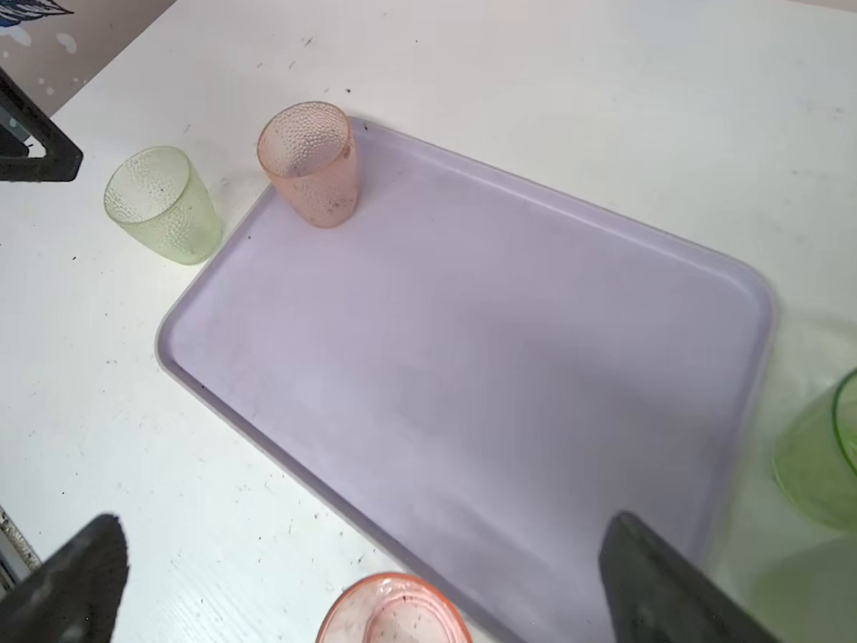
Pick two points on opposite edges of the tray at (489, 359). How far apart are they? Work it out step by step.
True size ~ 27.6 cm
Edge pixels: (370, 535), (622, 217)
Apparent size = sqrt((622 - 370)**2 + (535 - 217)**2) = 406 px
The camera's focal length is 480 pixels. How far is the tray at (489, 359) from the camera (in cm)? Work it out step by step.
Depth = focal length * true size / apparent size = 480 * 27.6 / 406 = 32.6 cm
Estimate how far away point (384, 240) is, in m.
0.400
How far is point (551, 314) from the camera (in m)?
0.343
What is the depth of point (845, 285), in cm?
31.7
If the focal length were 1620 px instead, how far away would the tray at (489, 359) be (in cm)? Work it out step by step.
Depth = focal length * true size / apparent size = 1620 * 27.6 / 406 = 110.1 cm
